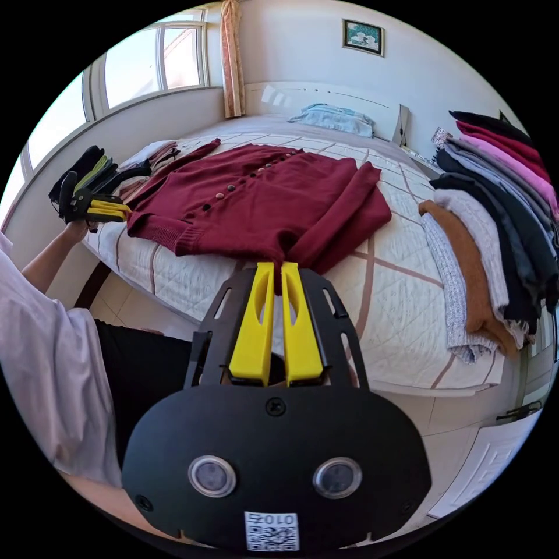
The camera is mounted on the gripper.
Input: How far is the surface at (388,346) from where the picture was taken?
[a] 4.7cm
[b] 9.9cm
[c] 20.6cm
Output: [c] 20.6cm
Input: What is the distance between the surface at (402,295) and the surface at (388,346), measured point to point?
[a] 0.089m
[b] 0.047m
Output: [a] 0.089m
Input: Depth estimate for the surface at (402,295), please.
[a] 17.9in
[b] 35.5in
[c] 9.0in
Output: [c] 9.0in
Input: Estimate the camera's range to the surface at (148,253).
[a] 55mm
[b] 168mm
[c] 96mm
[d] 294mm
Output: [d] 294mm
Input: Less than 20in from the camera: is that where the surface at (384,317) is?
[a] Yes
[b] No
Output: [a] Yes
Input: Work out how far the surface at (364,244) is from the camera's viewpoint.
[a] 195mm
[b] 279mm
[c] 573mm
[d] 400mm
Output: [b] 279mm
